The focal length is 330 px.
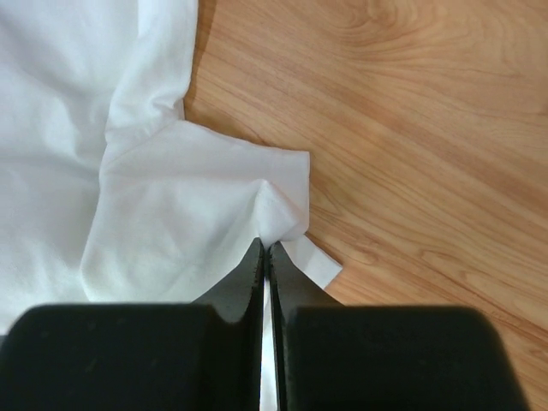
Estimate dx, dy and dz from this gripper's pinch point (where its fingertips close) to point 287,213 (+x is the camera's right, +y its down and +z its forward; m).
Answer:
(0.009, -0.016, 0.007)

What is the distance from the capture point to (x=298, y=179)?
17.5 centimetres

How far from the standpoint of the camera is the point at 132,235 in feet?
0.561

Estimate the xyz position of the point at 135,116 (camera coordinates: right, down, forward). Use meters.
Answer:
(-0.071, -0.046, 0.174)

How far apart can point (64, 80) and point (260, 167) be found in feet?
0.368

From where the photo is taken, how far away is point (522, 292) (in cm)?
16.9

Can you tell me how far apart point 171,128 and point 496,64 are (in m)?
0.153

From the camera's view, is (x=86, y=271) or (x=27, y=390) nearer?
(x=27, y=390)

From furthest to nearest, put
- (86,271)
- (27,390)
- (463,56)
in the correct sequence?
1. (86,271)
2. (463,56)
3. (27,390)

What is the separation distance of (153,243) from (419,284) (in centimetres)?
14.6

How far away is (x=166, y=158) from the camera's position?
0.175 metres

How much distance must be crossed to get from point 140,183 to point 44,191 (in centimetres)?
5.6

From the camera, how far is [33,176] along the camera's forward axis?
17.8cm

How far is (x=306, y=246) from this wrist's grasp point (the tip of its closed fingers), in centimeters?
4.8

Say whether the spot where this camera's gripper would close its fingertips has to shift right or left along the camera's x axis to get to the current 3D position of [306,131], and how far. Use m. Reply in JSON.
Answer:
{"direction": "right", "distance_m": 0.019}

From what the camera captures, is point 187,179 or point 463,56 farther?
point 187,179

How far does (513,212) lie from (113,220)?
0.197 meters

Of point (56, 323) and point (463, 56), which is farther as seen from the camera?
point (463, 56)

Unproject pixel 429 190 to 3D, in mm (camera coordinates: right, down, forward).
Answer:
(79, -7, 163)

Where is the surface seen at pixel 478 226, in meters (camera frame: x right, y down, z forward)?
(0.103, 0.011, 0.163)

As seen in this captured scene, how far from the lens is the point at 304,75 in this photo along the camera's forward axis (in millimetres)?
160

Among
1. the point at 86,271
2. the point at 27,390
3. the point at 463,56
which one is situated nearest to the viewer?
the point at 27,390

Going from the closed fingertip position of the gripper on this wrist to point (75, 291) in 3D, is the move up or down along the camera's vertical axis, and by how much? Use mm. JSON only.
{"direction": "down", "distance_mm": 29}

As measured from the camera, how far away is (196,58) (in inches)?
6.77

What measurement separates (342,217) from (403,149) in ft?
0.155

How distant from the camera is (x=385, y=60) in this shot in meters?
0.148

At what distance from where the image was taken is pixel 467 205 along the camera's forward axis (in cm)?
16.1
